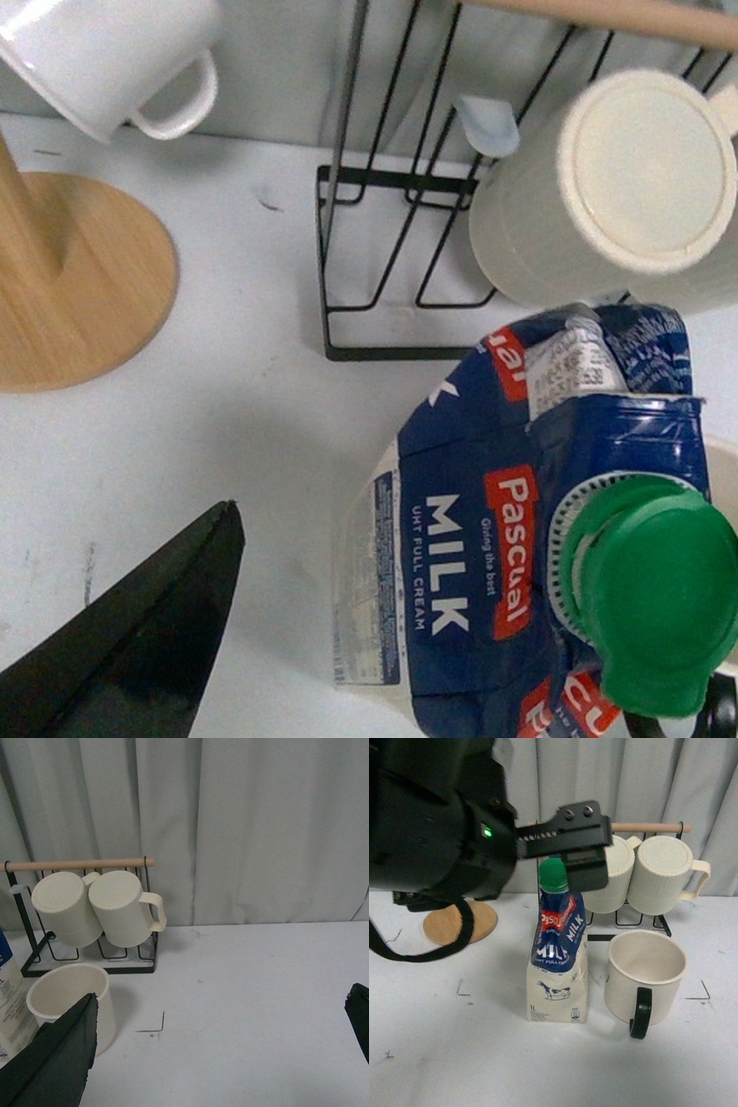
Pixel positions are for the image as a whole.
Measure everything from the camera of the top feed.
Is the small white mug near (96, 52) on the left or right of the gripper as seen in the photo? Should be left.
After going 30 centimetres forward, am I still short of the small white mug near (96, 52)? No
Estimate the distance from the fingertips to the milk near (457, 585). Something like 43 millimetres.
